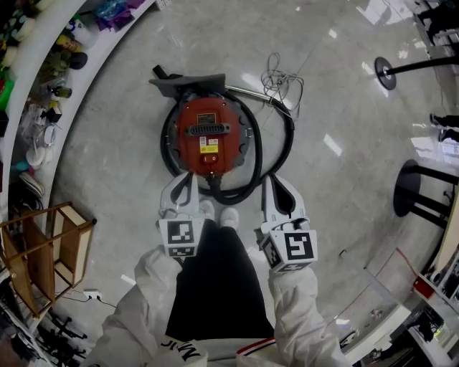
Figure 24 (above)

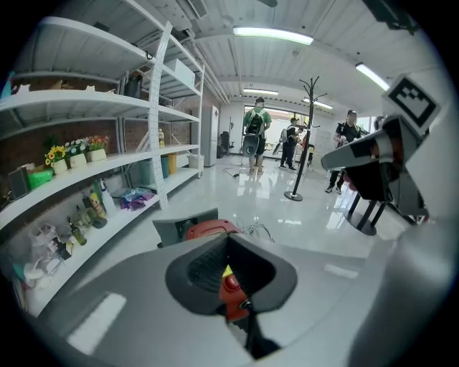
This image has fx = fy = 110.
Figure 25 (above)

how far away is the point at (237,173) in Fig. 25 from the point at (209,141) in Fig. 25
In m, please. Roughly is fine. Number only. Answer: 1.0
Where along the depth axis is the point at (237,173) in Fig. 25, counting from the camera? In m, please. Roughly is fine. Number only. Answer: 2.2
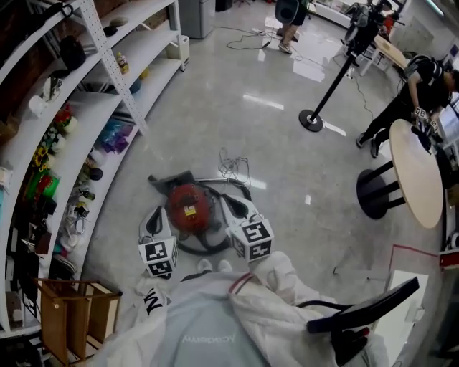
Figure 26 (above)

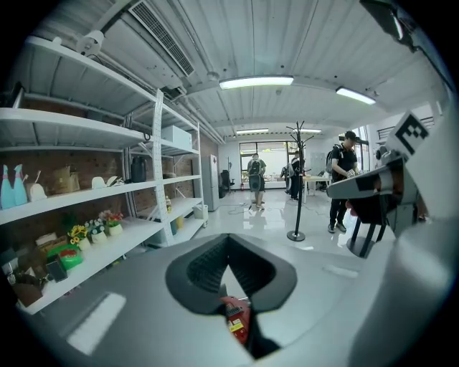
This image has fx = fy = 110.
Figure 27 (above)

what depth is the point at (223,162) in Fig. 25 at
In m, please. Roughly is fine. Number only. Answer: 3.1
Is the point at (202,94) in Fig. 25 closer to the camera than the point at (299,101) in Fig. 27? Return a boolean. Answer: False
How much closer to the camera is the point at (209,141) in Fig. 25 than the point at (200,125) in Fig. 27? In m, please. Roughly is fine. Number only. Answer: 0.5
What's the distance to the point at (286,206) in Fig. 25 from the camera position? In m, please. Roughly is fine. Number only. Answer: 1.2
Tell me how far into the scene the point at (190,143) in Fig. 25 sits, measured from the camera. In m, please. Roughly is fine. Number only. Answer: 2.4
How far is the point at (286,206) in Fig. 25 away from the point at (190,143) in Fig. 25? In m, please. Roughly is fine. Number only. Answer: 2.4
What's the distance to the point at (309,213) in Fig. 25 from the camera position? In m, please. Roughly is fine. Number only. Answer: 1.1
